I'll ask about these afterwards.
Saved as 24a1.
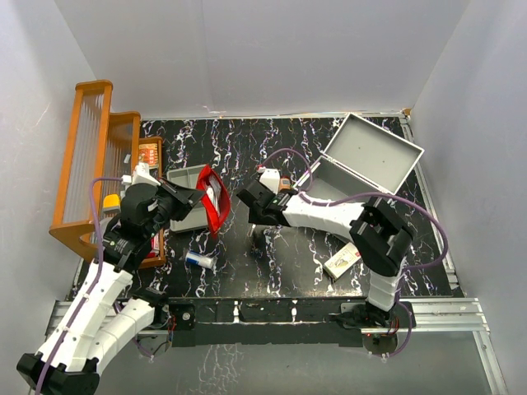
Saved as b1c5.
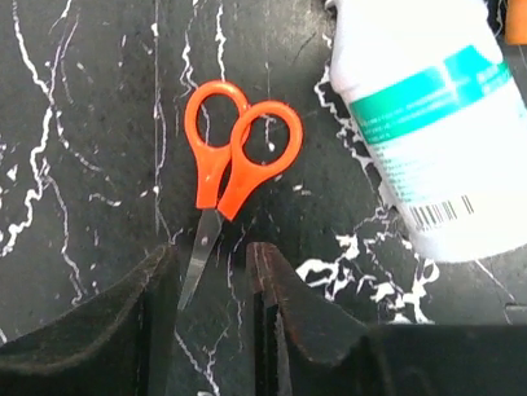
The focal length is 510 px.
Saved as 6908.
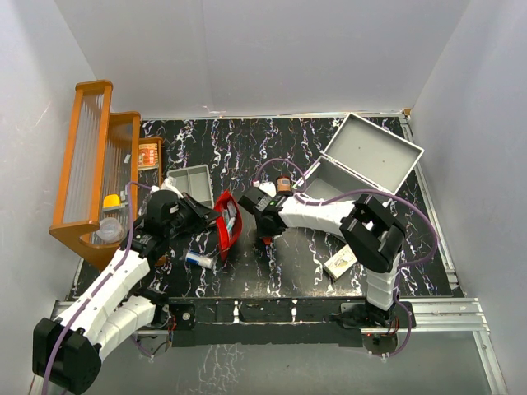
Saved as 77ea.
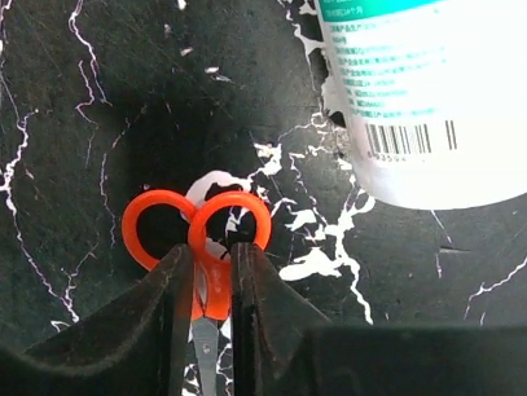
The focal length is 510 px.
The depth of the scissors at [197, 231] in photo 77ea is 6 in.
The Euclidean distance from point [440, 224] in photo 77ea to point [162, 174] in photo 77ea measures 3 in.
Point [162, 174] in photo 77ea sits 6 in from the camera.
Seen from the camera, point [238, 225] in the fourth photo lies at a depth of 6 in.
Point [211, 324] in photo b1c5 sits 8 in from the camera.
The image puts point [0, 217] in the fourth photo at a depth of 6 in.
